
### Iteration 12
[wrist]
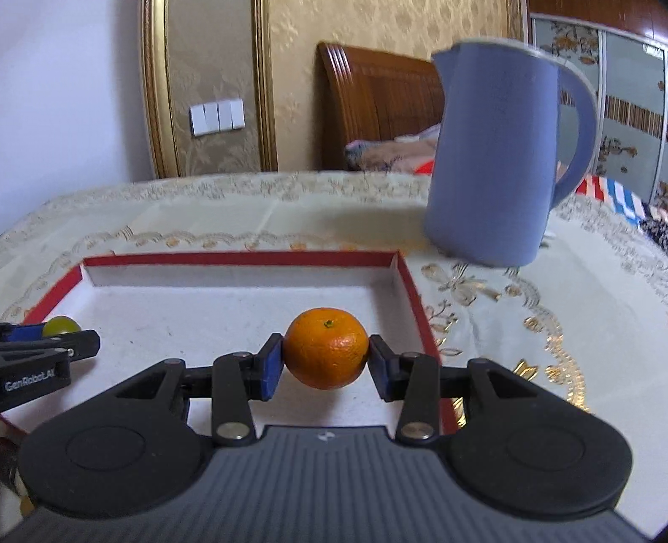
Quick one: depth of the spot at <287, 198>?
45.2 centimeters
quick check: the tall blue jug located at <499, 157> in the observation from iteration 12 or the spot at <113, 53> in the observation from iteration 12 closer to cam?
The tall blue jug located at <499, 157> in the observation from iteration 12
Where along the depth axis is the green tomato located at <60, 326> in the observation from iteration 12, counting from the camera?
15.0 centimeters

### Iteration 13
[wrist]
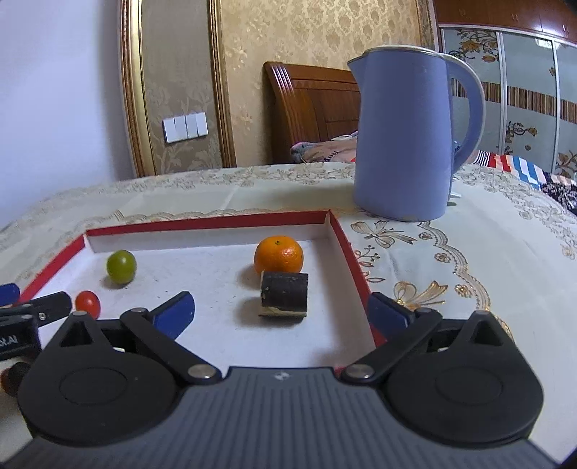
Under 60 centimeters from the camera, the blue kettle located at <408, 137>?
Yes
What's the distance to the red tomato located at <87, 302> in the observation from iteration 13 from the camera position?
18.8 centimeters
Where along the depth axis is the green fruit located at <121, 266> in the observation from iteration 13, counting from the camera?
23.1 centimeters
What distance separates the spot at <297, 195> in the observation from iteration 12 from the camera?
46.0 centimeters
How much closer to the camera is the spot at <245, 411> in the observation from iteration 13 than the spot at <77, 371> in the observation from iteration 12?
13.1 centimeters
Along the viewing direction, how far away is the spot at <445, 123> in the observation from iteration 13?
28.5 centimeters
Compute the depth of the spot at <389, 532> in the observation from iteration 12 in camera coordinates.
3.4 centimeters
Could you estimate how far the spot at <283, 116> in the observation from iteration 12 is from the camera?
101.7 centimeters
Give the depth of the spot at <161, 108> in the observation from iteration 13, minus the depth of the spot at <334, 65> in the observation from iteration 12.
-12.6 centimeters
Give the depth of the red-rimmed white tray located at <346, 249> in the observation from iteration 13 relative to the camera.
22.6 centimeters
